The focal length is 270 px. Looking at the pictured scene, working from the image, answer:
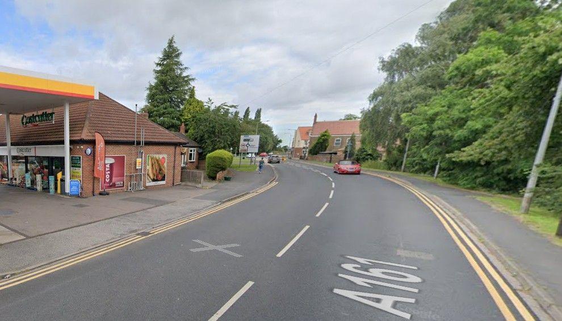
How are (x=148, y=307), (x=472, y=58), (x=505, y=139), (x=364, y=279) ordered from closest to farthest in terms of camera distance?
1. (x=148, y=307)
2. (x=364, y=279)
3. (x=505, y=139)
4. (x=472, y=58)

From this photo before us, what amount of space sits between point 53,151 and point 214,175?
971 centimetres

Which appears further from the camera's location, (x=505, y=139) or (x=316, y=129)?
(x=316, y=129)

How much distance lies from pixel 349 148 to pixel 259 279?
4862 cm

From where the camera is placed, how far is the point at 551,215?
966 cm

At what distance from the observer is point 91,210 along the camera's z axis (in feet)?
34.7

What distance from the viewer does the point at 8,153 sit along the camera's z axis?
16281 mm

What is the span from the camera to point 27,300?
4.27 metres

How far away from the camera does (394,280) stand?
5016 millimetres

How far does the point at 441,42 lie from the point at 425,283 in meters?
26.0

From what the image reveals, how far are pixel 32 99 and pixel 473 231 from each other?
18.6m

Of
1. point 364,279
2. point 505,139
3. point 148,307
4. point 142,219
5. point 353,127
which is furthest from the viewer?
point 353,127

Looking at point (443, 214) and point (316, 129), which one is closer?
point (443, 214)

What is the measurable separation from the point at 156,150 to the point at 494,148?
1881 cm

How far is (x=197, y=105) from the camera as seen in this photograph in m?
37.5

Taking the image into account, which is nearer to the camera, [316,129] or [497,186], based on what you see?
[497,186]

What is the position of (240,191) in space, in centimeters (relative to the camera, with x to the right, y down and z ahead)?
(-240, 186, 1578)

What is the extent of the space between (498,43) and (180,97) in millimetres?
36056

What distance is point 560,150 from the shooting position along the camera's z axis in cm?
1059

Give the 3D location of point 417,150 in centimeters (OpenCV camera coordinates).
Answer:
(1374, -100, 2684)

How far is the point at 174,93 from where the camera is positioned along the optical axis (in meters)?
38.7

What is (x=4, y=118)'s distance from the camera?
78.1 feet

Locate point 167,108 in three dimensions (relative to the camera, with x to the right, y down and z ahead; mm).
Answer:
(-16300, -7520, 38188)
